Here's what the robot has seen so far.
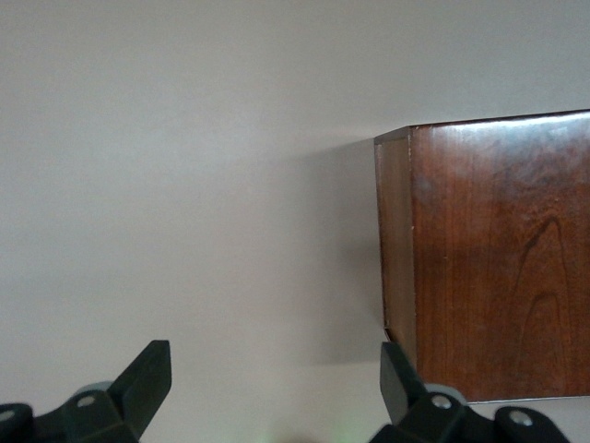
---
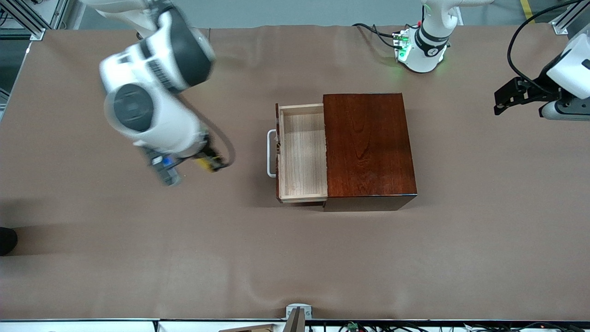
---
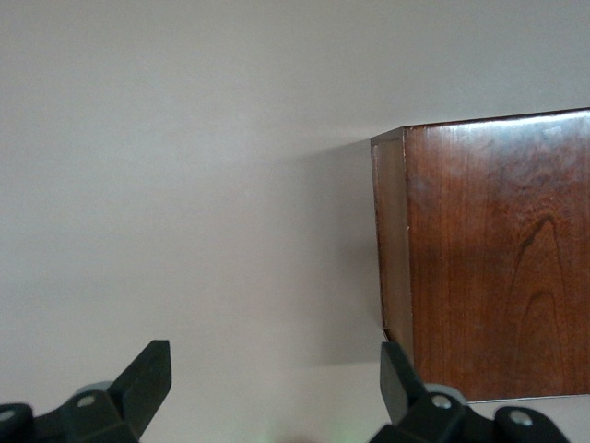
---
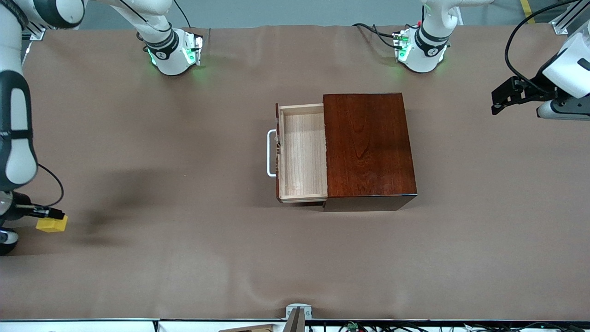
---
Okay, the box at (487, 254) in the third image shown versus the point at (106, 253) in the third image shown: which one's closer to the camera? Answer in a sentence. Pretty sure it's the box at (487, 254) in the third image shown.
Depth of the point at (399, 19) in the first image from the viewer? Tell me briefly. Approximately 56.3 cm.
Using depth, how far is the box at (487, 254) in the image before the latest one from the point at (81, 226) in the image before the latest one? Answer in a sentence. They're about 65.3 cm apart.
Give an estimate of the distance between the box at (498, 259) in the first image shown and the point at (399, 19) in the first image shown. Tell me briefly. Roughly 40.4 cm in a straight line.
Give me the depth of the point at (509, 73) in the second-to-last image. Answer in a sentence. It's roughly 57.3 cm from the lens.
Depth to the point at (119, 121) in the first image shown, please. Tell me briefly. Roughly 60.5 cm.
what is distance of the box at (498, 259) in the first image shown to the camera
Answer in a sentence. I'd estimate 41.0 cm.
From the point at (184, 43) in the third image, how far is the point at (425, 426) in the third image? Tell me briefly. roughly 63.9 cm
